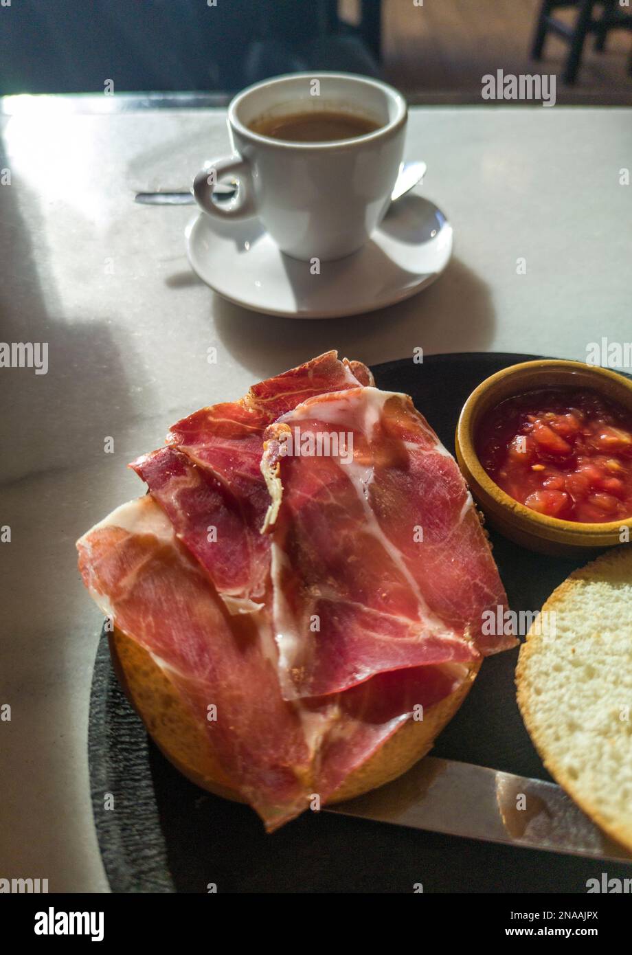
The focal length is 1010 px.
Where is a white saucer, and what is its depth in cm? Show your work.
Position in the image: (336, 281)
Edges: (196, 271), (450, 254)
Size in the image = √((450 - 196)² + (271 - 254)²) = 255 px
Physical size ≈ 11.4 cm
Distance = focal length × physical size / size in the image = 1010 × 11.4 / 255 = 45.2 cm
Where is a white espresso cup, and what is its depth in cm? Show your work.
Position in the image: (310, 172)
Edges: (209, 214), (406, 113)
Size in the image = √((406 - 209)² + (214 - 113)²) = 221 px
Physical size ≈ 9.4 cm
Distance = focal length × physical size / size in the image = 1010 × 9.4 / 221 = 43.0 cm
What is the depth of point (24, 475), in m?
0.398
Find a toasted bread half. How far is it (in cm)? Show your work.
Position in the image: (198, 749)
Edges: (132, 705), (425, 751)
Size in the image = √((425 - 132)² + (751 - 705)²) = 297 px
Physical size ≈ 8.7 cm
Distance = focal length × physical size / size in the image = 1010 × 8.7 / 297 = 29.6 cm
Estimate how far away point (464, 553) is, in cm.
32.7
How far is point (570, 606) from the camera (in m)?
0.331
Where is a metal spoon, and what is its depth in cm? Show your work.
Position in the image: (231, 189)
Edges: (134, 198), (423, 175)
Size in the image = √((423 - 134)² + (198 - 175)²) = 290 px
Physical size ≈ 14.4 cm
Distance = focal length × physical size / size in the image = 1010 × 14.4 / 290 = 50.2 cm
